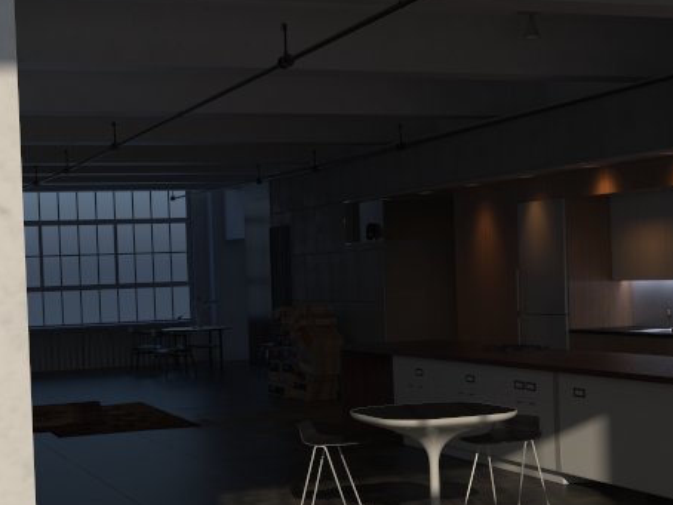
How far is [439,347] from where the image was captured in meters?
13.0

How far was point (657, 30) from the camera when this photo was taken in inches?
493

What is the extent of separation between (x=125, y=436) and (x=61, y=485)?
3.38 meters

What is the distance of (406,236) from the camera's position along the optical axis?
57.7 feet

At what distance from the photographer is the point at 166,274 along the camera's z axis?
89.2 ft

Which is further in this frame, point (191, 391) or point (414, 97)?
point (191, 391)

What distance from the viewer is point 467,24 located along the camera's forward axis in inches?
463

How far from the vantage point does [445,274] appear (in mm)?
17563

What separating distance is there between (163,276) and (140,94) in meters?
13.8

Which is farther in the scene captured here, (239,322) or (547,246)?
(239,322)

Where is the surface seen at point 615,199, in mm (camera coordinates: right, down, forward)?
(2980, -564, 14123)

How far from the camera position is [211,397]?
18.9 m

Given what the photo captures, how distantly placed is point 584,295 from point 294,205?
7.09m

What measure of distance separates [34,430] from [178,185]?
10.8m

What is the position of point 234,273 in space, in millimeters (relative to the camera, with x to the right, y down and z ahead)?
(-2112, 436, 27212)

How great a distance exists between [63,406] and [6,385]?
656 inches

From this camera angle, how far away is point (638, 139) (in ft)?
39.3

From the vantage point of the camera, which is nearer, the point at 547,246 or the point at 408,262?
the point at 547,246

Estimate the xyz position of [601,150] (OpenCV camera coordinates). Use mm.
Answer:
(2499, -962, 12529)

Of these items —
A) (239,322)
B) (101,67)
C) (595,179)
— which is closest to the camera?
(101,67)

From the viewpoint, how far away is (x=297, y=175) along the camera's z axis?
20.1 metres

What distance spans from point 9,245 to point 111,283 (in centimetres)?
2543

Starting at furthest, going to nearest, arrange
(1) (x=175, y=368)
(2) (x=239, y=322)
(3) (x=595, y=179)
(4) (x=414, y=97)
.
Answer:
(2) (x=239, y=322), (1) (x=175, y=368), (4) (x=414, y=97), (3) (x=595, y=179)
